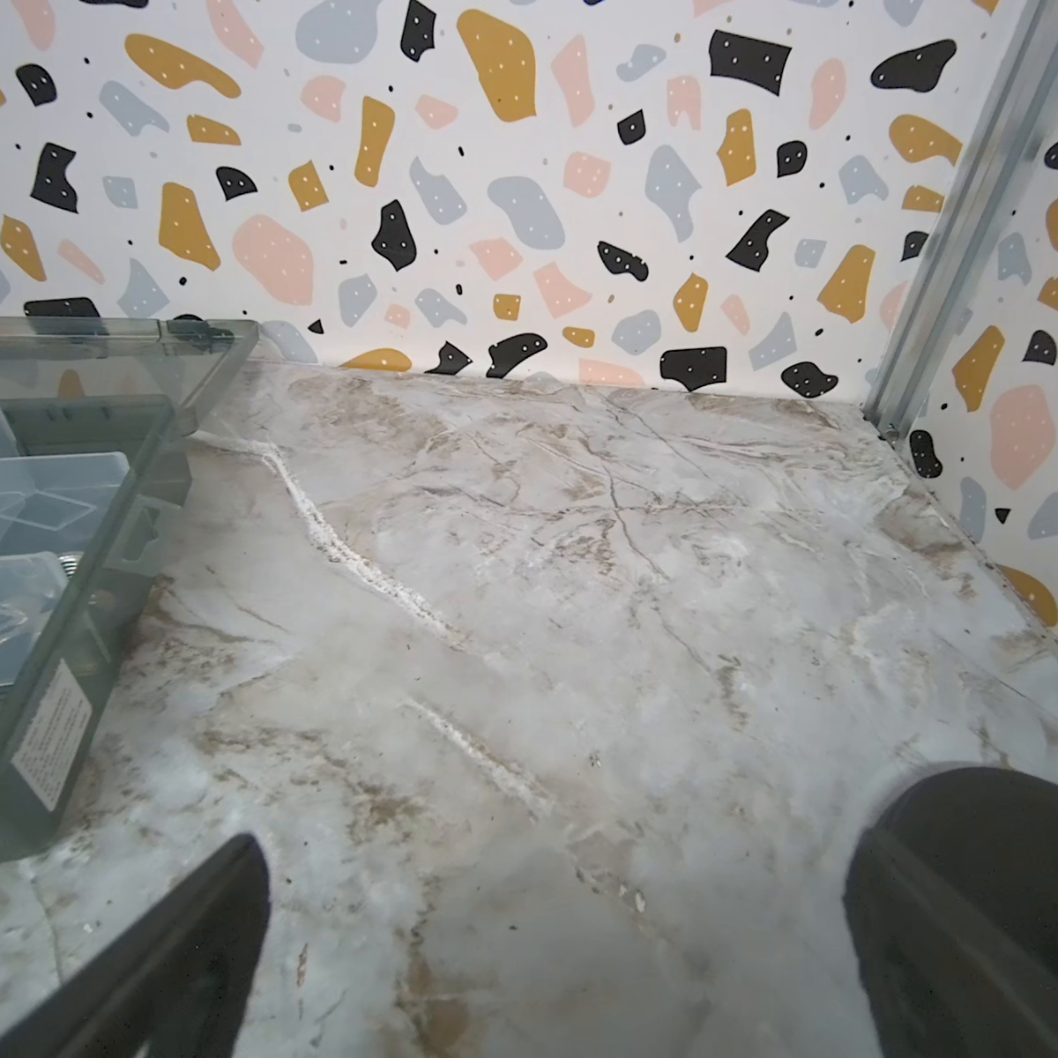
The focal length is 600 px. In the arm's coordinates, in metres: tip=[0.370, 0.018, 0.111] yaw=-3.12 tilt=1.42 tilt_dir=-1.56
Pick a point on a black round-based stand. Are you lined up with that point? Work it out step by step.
Black round-based stand: at (1045, 938)
Spot straight below the gripper: below the picture
Offset right in the picture: about 0.150 m
Offset up in the picture: about 0.027 m
Picture right, in the arm's axes = (cos(yaw), sin(yaw)) = (cos(-3.12), sin(-3.12)) = (-1.000, -0.022)
Picture up, in the arm's axes = (-sin(yaw), cos(yaw)) = (0.022, -1.000)
Move = offset right * picture right + offset up * picture up = 0.150 * (-1.000, -0.022) + 0.027 * (0.022, -1.000) = (-0.149, -0.030) m
Target = tip + move = (0.370, 0.018) + (-0.149, -0.030) = (0.221, -0.012) m
Length of the move = sqrt((-0.149)^2 + (-0.030)^2) = 0.152 m
Lined up (within 0.02 m)? 0.152 >= 0.02, so no
